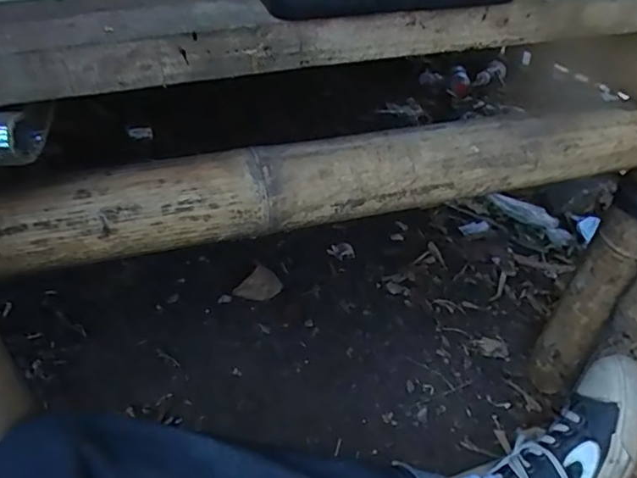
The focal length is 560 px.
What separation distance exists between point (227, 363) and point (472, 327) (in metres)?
0.395

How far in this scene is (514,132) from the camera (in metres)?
0.463

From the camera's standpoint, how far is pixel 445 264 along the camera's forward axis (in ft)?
3.394

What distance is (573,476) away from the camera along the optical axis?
1.725 ft

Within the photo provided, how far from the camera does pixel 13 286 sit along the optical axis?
810 millimetres

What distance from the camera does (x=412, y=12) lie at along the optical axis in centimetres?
34.9

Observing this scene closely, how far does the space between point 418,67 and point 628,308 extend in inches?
47.37

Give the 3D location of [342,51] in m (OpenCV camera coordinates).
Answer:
(0.015, -0.118, 0.350)

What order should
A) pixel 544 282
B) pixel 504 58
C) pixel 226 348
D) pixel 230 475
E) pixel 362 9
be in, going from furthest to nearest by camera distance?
pixel 504 58, pixel 544 282, pixel 226 348, pixel 230 475, pixel 362 9

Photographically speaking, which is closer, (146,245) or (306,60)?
(306,60)

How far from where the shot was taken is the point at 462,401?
77.7 cm

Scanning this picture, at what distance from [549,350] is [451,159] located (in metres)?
0.457

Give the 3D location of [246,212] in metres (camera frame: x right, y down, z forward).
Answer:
(-0.053, -0.019, 0.403)

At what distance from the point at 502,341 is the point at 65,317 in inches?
25.98

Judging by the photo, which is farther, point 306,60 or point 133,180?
point 133,180

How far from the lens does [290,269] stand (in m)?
0.963

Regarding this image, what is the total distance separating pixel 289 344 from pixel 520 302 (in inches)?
16.85

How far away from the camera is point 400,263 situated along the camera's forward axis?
3.308 feet

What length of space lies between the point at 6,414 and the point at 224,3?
1.044ft

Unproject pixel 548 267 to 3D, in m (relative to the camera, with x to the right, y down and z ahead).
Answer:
(0.435, 0.054, 1.054)

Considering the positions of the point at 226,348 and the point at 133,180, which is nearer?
the point at 133,180

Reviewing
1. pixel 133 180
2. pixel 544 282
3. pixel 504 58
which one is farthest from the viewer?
pixel 504 58

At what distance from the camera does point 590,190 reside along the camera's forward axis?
1183 mm
